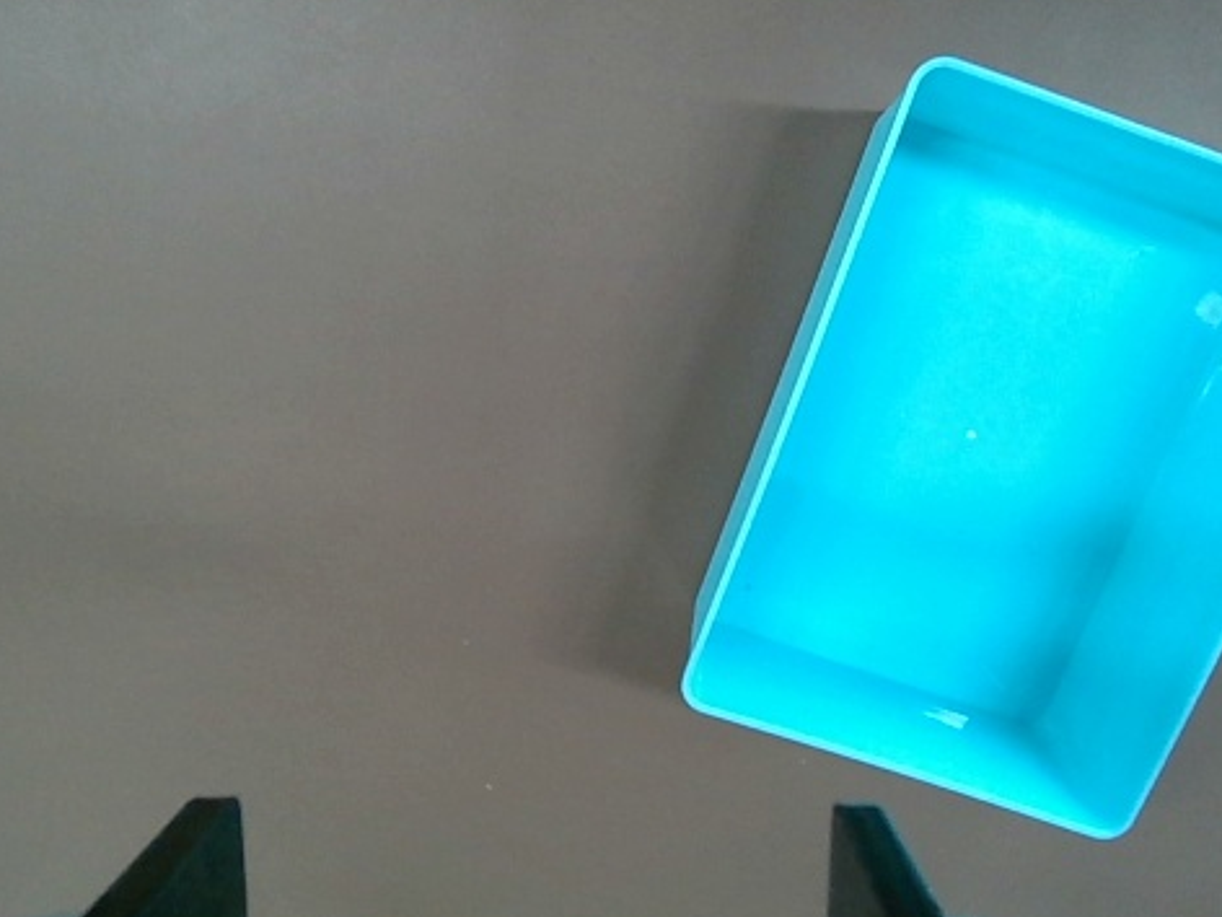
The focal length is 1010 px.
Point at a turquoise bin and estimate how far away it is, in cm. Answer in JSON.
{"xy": [1091, 335], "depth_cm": 54.8}
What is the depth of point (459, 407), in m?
0.571
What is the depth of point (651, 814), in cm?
62.7
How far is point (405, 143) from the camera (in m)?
0.539
